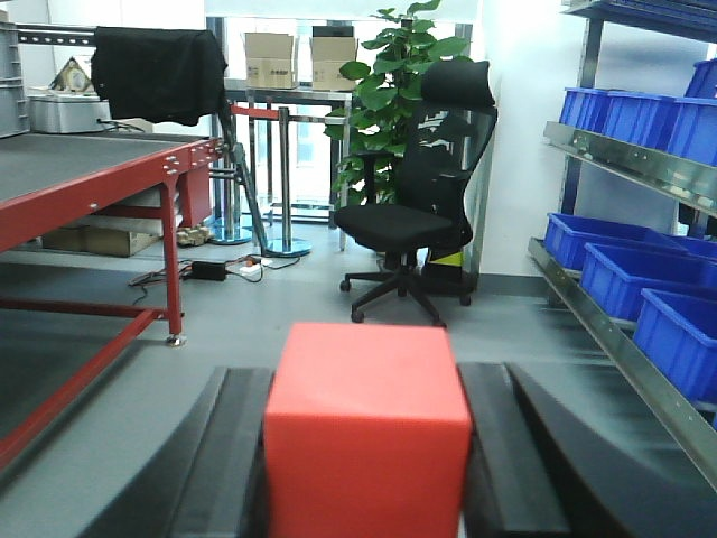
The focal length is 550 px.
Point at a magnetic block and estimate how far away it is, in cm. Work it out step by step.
Location: (366, 417)
Edges: (264, 430), (471, 430)
Size in pixels = 471 - 264 = 207 px
Physical size ≈ 3.1 cm
Depth = focal length · physical size / size in pixels = 550 · 3.1 / 207 = 8.2 cm
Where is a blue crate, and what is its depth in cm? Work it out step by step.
Location: (616, 271)
Edges: (582, 277), (703, 293)
Size in pixels = √((703 - 582)² + (293 - 277)²) = 122 px
Physical size ≈ 39.8 cm
Depth = focal length · physical size / size in pixels = 550 · 39.8 / 122 = 179.4 cm
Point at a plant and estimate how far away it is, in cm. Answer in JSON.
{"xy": [387, 92], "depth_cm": 287.6}
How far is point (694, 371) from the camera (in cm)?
131.8
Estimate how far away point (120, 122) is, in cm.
253.4
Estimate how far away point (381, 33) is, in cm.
299.0
